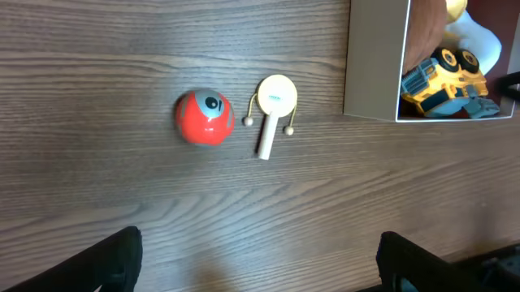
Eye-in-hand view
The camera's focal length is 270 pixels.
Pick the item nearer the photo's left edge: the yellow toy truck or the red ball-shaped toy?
The red ball-shaped toy
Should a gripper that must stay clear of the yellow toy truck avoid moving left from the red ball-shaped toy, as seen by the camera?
No
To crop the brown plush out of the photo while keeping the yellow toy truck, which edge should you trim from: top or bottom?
Top
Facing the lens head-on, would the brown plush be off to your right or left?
Left
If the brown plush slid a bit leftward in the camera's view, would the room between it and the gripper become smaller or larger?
Smaller
